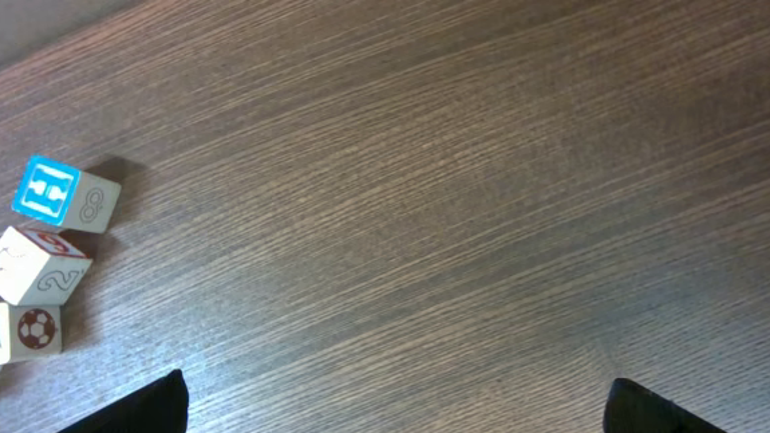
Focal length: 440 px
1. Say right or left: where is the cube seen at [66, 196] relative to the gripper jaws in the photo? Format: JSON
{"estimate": "left"}
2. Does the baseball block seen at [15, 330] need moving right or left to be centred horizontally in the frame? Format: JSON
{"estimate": "right"}
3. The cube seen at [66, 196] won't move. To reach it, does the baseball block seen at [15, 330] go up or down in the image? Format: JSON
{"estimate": "up"}
